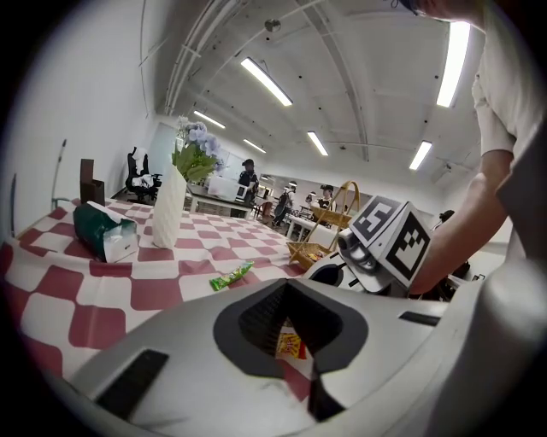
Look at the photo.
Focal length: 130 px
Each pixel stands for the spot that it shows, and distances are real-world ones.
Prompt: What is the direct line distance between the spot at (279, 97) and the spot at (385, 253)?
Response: 2.79 meters.

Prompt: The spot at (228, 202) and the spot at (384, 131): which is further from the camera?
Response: The spot at (384, 131).

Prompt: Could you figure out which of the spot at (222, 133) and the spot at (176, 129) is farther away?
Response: The spot at (222, 133).

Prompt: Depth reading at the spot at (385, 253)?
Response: 0.09 meters.

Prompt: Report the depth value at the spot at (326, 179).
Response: 4.55 meters.

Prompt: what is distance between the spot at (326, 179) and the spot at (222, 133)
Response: 4.51 meters.

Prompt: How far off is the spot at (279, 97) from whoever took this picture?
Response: 1.86 meters.

